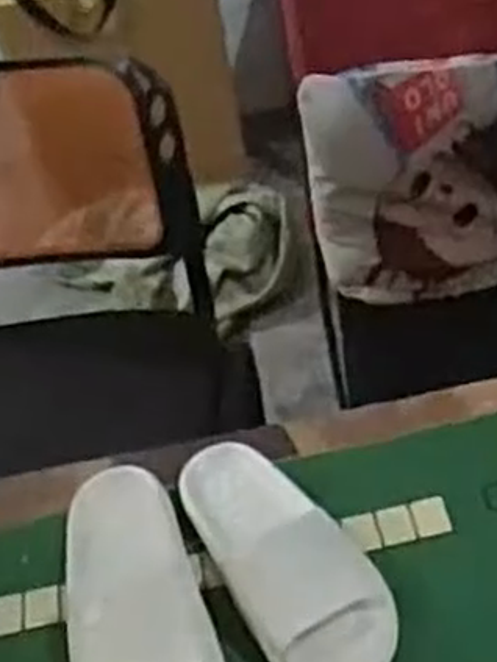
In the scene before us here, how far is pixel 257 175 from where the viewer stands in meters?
2.159

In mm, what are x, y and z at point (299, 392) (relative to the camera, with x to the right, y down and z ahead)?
(83, 101, 1788)

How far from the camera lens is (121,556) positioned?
0.842 m

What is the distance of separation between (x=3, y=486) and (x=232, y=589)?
0.280 m

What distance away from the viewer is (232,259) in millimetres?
2025

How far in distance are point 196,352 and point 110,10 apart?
2.842 ft

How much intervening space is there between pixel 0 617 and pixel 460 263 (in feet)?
2.518

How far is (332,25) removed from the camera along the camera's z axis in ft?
6.128

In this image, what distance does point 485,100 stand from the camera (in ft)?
4.498

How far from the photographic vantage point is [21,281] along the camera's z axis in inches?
87.38

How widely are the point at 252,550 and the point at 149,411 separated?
1.587 feet

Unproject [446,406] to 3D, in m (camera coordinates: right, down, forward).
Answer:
(0.184, 0.071, 1.015)

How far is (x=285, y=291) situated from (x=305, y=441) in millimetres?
1013

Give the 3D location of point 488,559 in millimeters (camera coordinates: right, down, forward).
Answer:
(190, 181, 851)

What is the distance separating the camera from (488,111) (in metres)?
1.374

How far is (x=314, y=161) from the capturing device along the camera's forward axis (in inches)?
55.02

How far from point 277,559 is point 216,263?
1.205 m

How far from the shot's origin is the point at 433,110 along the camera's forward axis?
1360mm
